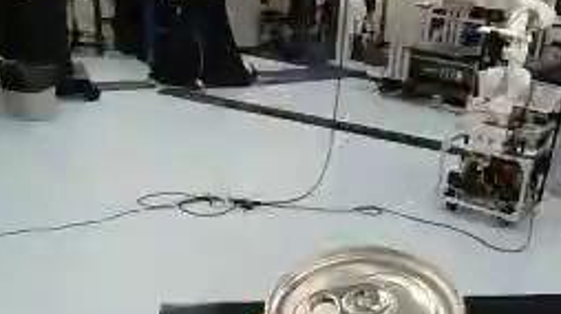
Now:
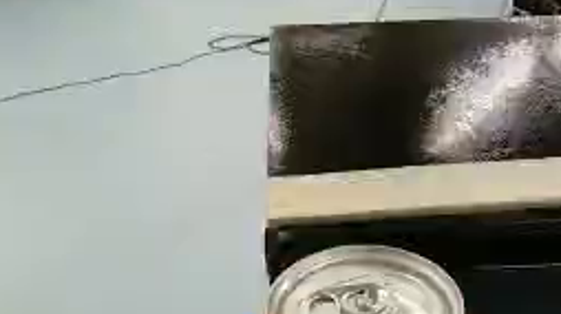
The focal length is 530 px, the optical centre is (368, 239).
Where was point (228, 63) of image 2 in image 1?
[156, 222]
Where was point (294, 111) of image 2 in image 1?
out of view
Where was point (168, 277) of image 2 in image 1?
out of view
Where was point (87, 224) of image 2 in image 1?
out of view
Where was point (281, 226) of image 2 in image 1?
out of view
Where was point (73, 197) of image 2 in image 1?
out of view
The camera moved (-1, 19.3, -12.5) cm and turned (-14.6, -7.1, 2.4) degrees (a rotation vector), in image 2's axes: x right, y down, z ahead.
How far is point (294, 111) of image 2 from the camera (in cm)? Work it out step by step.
In image 1: out of view, so can't triangulate
Depth: about 46.9 cm
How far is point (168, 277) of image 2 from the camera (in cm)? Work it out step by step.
In image 1: out of view, so can't triangulate
Depth: about 140.4 cm
